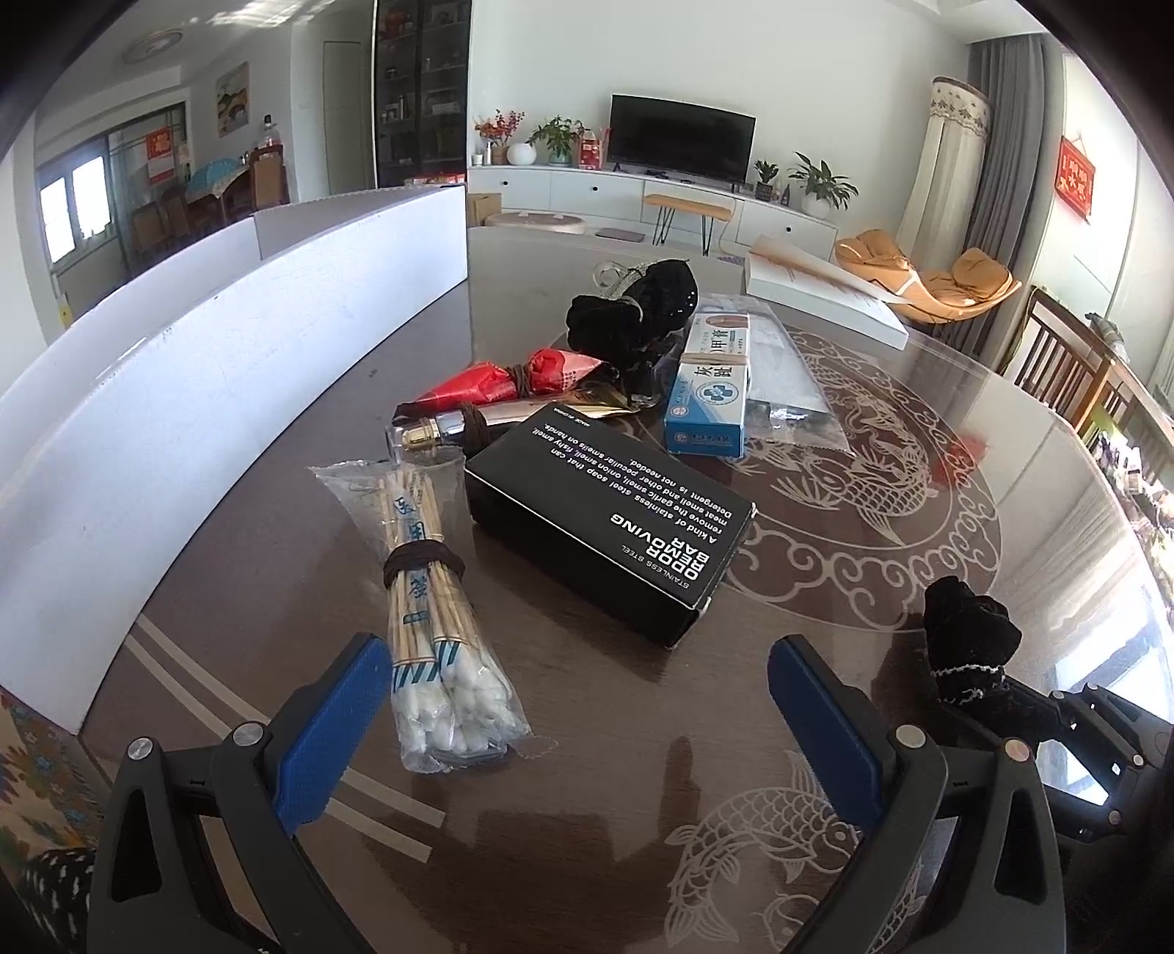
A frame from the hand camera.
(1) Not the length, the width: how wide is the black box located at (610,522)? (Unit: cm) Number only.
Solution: 6.6
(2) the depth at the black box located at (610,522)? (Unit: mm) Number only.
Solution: 158
